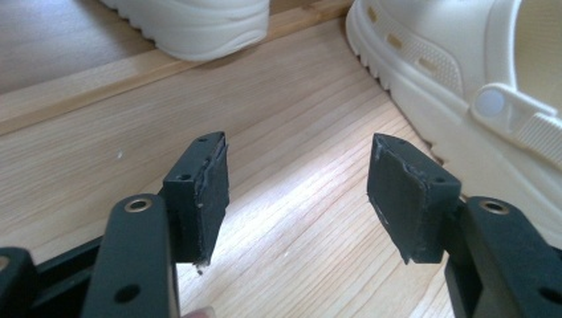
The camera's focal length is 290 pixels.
I'd like the distance from the camera to the spot at pixel (235, 178). (in cm) Round it.
17 centimeters.
How far is the spot at pixel (227, 216) from me, looking through this camera, in cm? Round it.
16 centimeters.
What's the straight distance from the spot at pixel (235, 178) over to the spot at pixel (210, 21), in cm? Round it.
10 centimeters.
Okay, the spot at pixel (534, 210) versus the spot at pixel (227, 286): which one's closer to the camera?
The spot at pixel (227, 286).
Give me the depth of the spot at pixel (408, 232). (in cm) Round it.
9 centimeters.
